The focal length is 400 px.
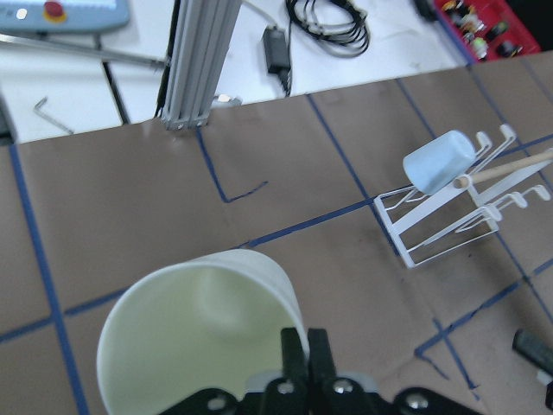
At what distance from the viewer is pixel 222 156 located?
63.1cm

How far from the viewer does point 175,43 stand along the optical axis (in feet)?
1.62

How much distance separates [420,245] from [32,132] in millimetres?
653

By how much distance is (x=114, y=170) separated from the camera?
1.838 feet

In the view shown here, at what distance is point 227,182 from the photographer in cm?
61.3

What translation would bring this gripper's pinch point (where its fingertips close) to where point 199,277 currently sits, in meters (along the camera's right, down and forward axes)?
(-0.054, -0.021, 0.050)

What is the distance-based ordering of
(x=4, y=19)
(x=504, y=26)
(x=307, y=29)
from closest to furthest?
(x=4, y=19), (x=307, y=29), (x=504, y=26)

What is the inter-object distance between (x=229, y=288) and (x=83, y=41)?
0.69 meters

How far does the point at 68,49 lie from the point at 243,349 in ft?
2.23

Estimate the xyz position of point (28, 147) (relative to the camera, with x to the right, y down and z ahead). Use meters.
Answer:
(-0.334, -0.082, 0.534)

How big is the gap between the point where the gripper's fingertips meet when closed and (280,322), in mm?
50

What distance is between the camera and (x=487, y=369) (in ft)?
2.04

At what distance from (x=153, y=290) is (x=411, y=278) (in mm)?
549

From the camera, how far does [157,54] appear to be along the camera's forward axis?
0.77m

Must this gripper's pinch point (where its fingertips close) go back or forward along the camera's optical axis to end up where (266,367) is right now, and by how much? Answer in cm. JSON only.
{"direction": "forward", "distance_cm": 4.0}

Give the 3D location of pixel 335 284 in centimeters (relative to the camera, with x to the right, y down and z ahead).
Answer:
(8.5, 11.2, 59.9)

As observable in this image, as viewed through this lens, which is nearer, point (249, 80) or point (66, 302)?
point (66, 302)

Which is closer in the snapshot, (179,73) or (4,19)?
(179,73)

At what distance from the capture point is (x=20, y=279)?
18.26 inches

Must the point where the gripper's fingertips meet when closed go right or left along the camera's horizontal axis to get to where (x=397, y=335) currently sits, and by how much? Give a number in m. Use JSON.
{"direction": "right", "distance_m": 0.165}

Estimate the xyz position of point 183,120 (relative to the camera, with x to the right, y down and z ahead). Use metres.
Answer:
(-0.143, -0.133, 0.603)

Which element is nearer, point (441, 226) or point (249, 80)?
point (441, 226)

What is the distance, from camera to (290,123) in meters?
0.71

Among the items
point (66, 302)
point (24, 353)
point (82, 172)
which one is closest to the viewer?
point (24, 353)

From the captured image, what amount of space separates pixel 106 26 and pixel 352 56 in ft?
1.79

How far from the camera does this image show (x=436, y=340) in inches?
24.19

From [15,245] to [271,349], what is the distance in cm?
41.4
